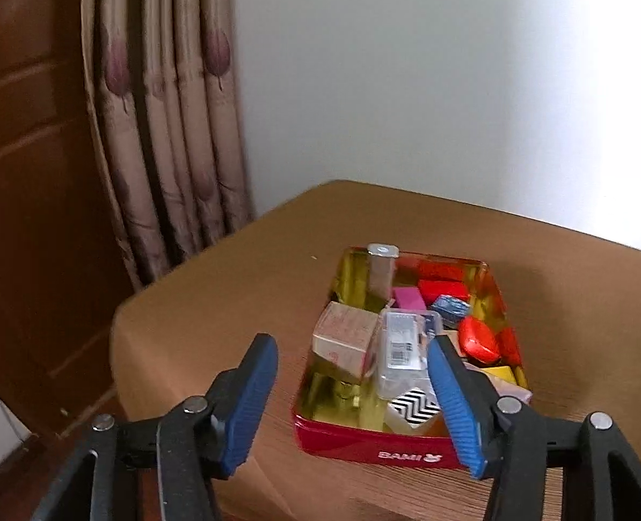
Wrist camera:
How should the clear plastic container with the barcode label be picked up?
Grip it gently by its sides so the thin plastic isn't crushed.
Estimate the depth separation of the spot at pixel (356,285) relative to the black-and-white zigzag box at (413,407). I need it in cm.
~17.0 cm
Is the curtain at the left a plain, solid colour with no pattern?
No, it has a floral pattern
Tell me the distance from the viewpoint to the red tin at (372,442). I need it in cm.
~20.5 cm
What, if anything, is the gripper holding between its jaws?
Nothing
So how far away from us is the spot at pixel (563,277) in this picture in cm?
~41.9 cm
